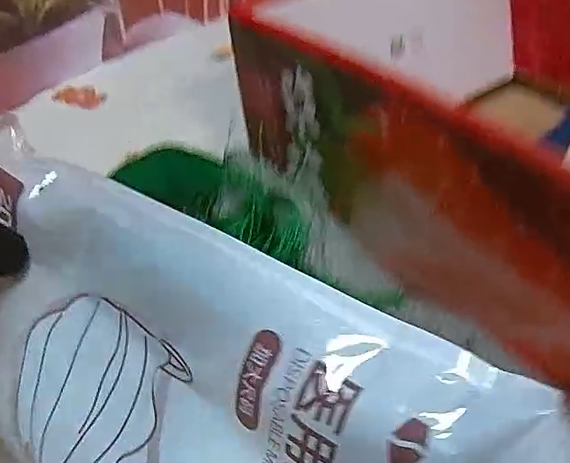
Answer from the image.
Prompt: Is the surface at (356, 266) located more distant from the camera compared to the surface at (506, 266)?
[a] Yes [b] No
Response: [a] Yes

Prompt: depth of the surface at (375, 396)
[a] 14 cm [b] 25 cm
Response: [a] 14 cm

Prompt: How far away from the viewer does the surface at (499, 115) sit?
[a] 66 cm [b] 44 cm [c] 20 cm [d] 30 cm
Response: [b] 44 cm

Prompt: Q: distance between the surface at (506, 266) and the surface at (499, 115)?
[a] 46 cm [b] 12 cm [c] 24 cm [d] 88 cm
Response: [c] 24 cm

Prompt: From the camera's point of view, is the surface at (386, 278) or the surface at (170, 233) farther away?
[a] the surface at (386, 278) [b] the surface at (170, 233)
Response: [a] the surface at (386, 278)

